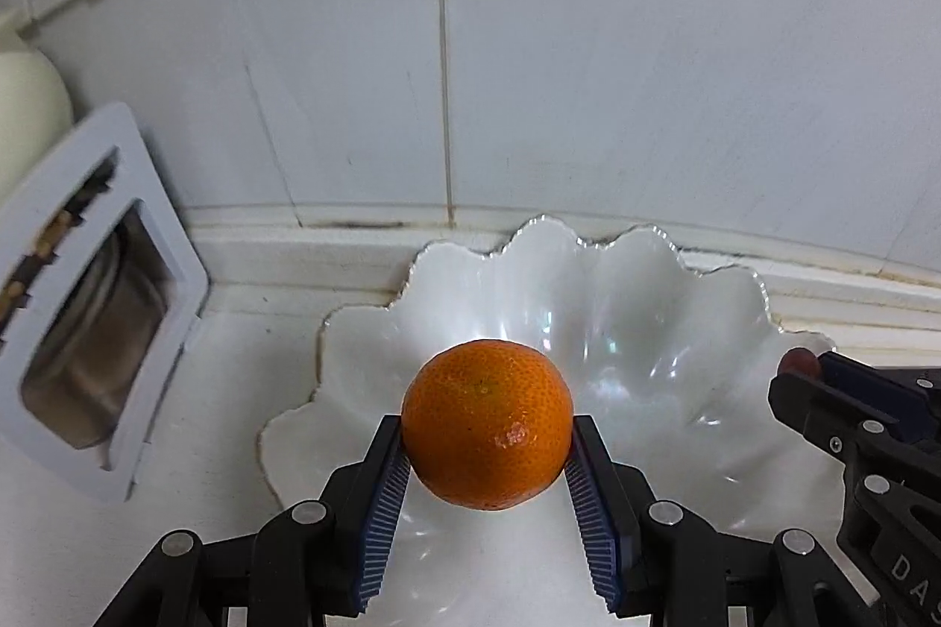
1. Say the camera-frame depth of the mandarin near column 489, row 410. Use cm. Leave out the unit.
9.9
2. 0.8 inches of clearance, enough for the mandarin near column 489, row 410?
no
